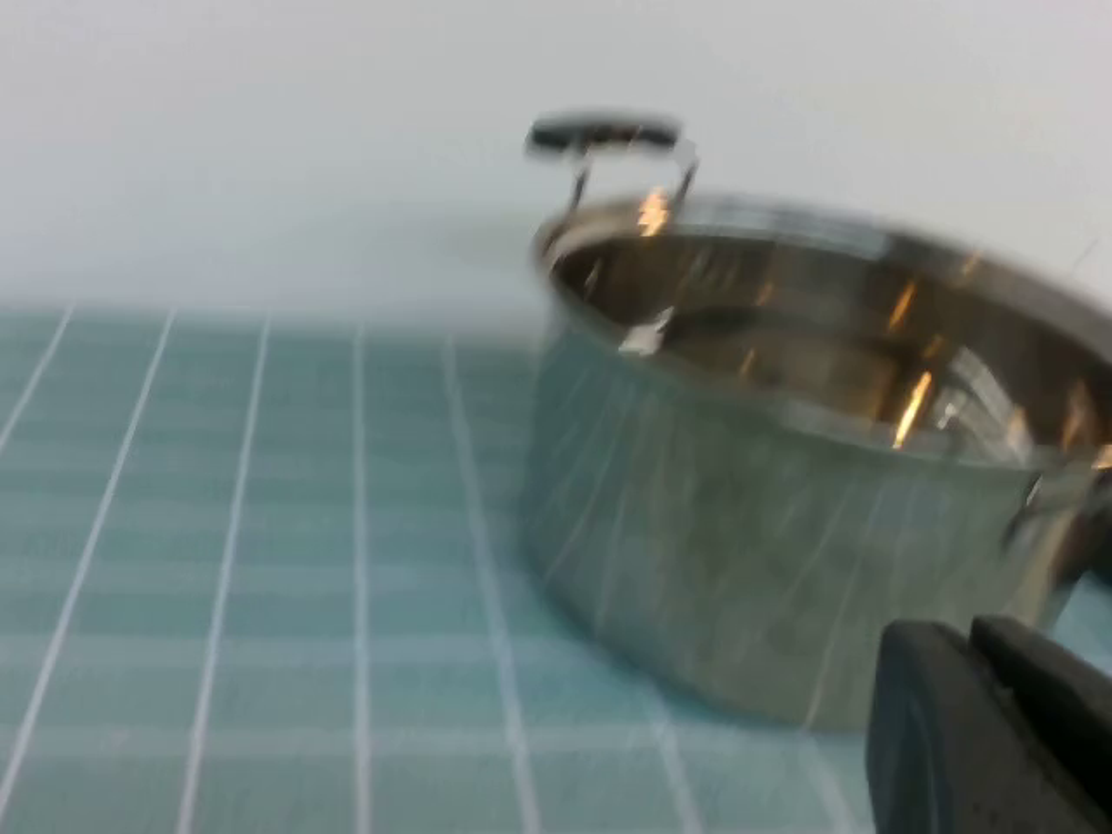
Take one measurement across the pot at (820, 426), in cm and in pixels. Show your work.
True size ≈ 19.7 cm
Edge pixels: (544, 350), (1078, 574)
Size in pixels = √((1078 − 544)² + (574 − 350)²) = 579 px
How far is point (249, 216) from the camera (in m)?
0.575
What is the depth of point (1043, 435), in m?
0.440
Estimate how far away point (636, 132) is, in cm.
55.5
